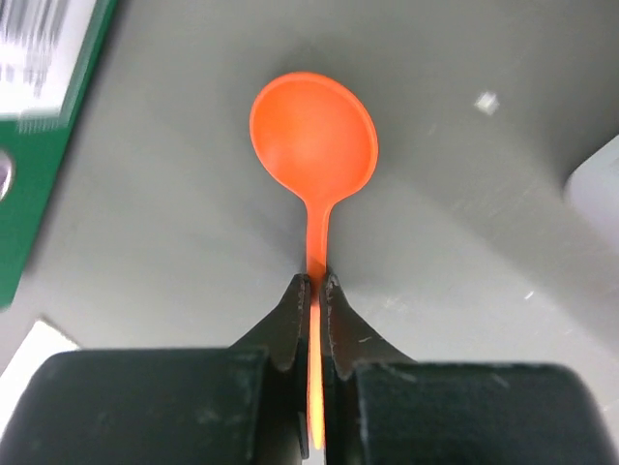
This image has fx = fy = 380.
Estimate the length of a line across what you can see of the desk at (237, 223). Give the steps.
True span ≈ 21.4 cm
Edges: (44, 223), (586, 223)
Span in pixels = 586 - 44 = 542 px
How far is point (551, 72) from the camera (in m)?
0.103
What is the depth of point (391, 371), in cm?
3.3
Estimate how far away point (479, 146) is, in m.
0.115
